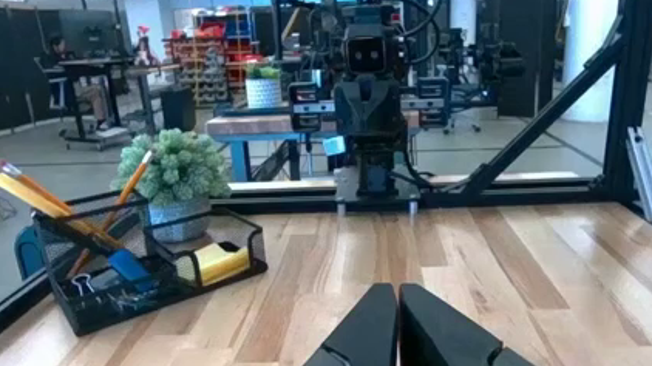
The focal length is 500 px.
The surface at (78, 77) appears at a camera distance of 465 cm.
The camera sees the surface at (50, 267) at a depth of 51 cm.
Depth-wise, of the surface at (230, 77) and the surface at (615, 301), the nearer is the surface at (615, 301).
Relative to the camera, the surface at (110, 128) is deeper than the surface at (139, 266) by 417 cm.
